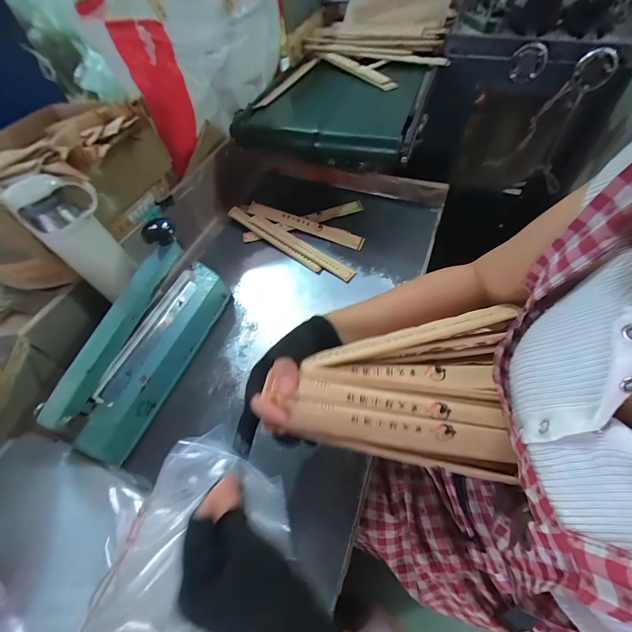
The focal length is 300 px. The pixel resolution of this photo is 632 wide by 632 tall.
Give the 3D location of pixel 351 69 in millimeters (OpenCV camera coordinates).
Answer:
(80, -555, 670)

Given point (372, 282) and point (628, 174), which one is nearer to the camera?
point (628, 174)

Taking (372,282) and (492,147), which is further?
(492,147)

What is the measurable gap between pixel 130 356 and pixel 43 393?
163 mm

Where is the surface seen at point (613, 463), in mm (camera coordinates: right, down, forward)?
(167, 83, 167)

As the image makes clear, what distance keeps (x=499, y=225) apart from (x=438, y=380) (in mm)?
885

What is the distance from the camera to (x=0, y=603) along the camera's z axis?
0.984 feet

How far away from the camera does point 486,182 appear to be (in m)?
0.845

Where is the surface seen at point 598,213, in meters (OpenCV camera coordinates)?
(0.191, -0.069, 0.200)

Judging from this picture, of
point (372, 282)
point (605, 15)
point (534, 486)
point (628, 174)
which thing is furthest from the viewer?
point (605, 15)

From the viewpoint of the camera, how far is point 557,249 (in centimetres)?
23.8

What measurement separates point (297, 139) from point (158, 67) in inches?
9.63

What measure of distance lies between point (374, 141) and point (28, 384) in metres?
0.653

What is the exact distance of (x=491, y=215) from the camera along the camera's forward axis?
933 mm

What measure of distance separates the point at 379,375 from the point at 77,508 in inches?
15.22

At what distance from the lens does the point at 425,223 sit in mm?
631

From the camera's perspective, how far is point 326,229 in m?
0.613

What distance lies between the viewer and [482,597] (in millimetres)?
340

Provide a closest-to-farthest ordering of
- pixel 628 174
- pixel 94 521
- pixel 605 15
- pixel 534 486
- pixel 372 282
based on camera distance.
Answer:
pixel 628 174, pixel 534 486, pixel 94 521, pixel 372 282, pixel 605 15

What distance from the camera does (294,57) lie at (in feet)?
2.470

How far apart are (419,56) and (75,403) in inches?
35.80

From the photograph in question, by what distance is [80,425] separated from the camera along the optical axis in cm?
34.0

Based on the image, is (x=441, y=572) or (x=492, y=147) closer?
(x=441, y=572)
